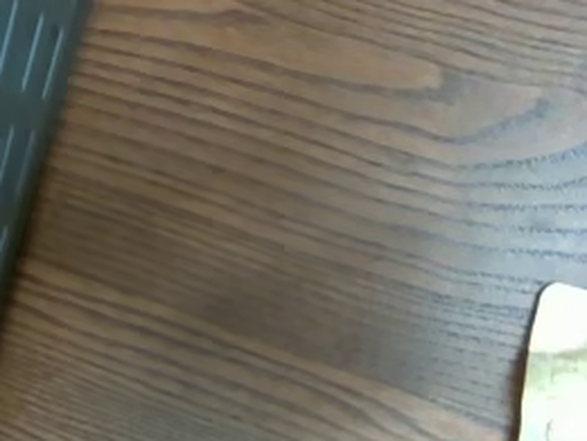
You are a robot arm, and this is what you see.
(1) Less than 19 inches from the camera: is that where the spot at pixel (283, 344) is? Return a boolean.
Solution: True
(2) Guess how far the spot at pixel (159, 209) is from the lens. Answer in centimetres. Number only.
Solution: 29.4
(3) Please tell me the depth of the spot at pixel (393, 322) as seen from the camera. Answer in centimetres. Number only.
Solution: 28.8
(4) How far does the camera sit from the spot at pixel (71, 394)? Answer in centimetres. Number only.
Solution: 29.8
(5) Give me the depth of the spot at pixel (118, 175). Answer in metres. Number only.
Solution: 0.295
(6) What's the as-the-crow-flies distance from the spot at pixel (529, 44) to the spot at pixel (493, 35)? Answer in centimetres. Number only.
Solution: 1.3
